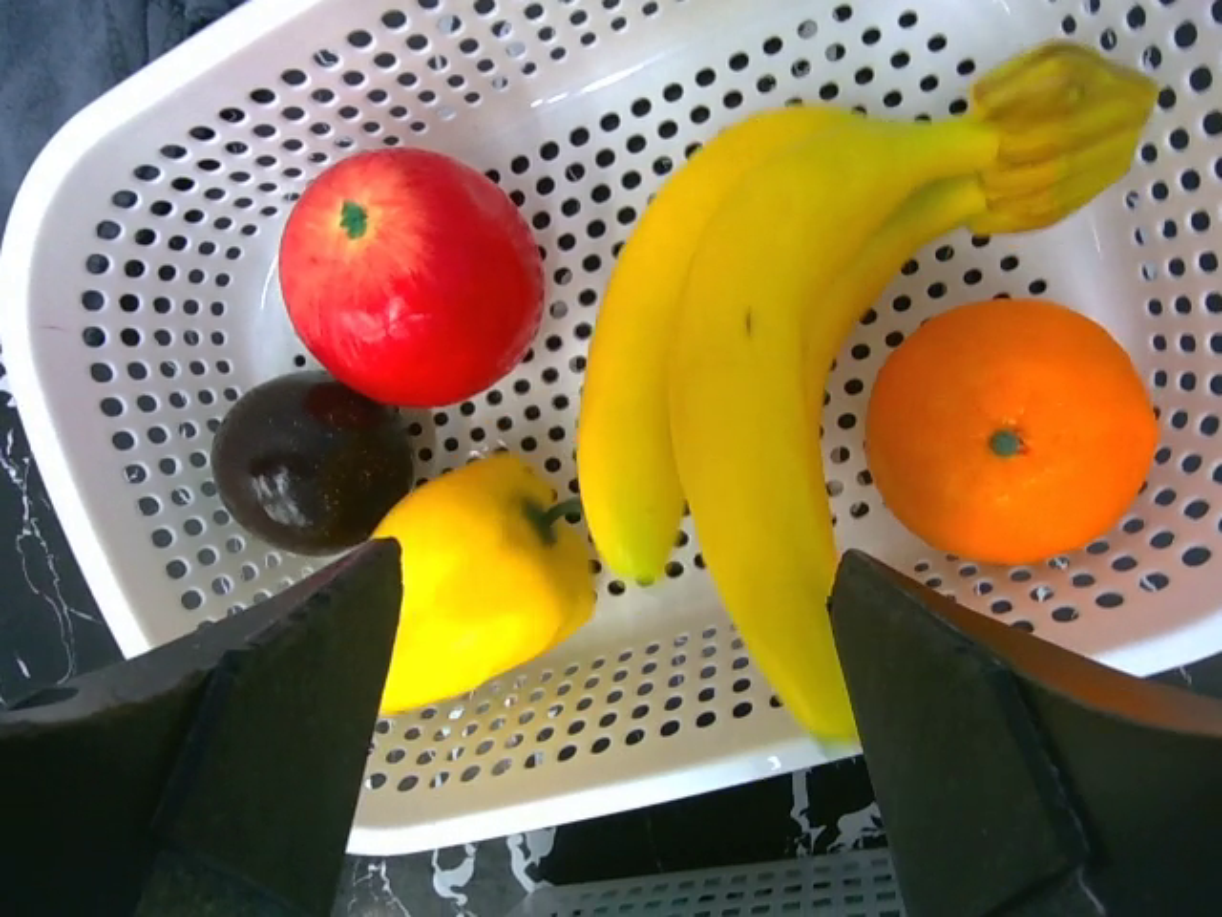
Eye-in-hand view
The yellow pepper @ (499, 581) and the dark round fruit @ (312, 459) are 7.7 cm apart.
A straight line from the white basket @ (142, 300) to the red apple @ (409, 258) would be 11.2 cm long.
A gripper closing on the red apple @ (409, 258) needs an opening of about 7.6 cm.
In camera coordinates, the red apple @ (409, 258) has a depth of 20.6 cm.
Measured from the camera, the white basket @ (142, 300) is 25.0 cm away.
